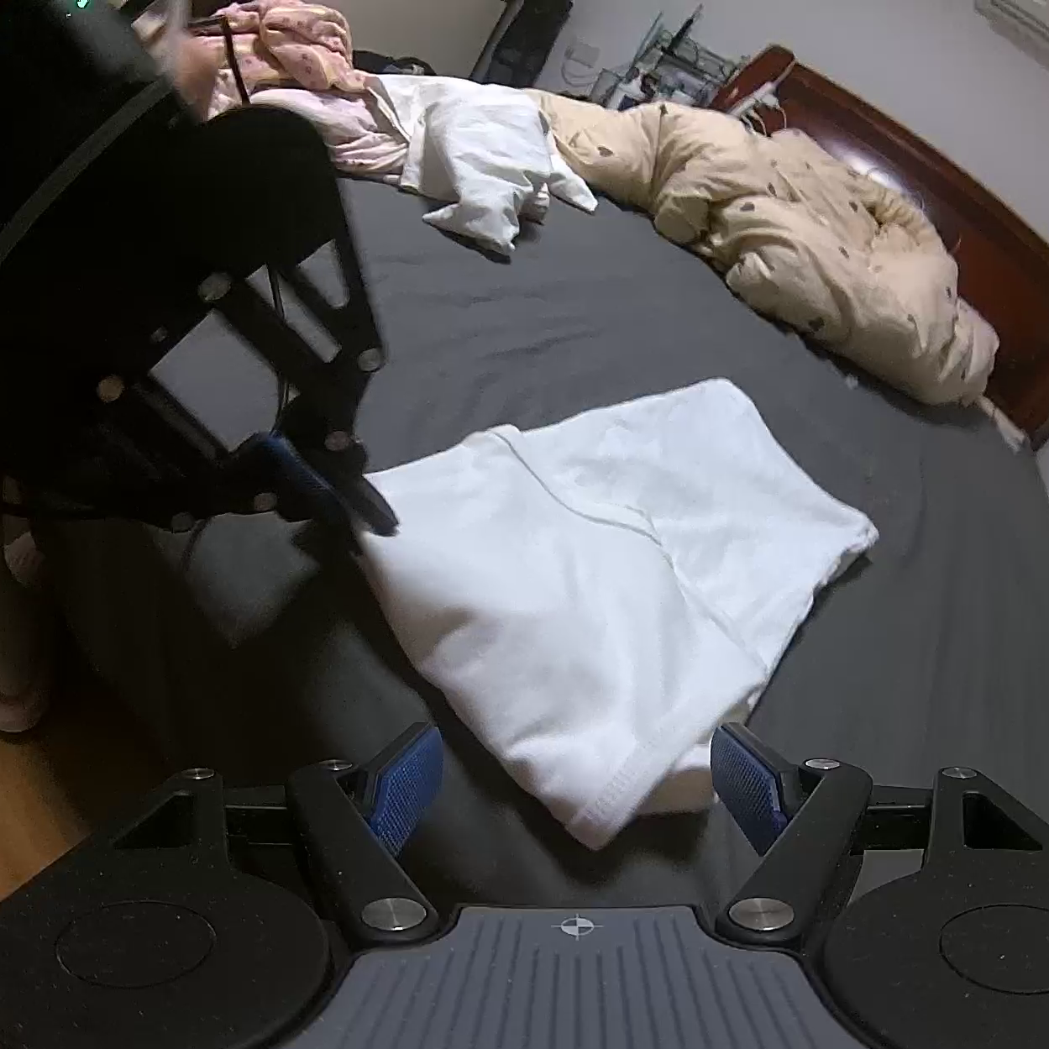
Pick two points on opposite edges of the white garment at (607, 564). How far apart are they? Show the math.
Real size ≈ 16.7 cm
Edges: (476, 433), (750, 707)
Size in pixels = √((750 - 476)² + (707 - 433)²) = 387 px
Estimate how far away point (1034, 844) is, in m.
0.060
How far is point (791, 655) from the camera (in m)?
0.334
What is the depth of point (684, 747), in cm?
20.8
